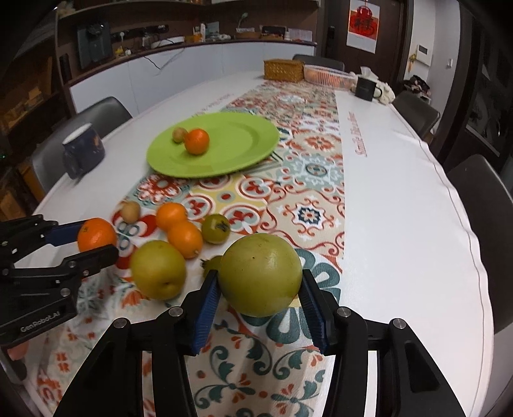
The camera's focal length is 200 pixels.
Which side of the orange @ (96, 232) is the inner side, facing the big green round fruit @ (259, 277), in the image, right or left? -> right
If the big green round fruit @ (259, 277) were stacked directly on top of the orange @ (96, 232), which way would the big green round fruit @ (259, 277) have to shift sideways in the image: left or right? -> left
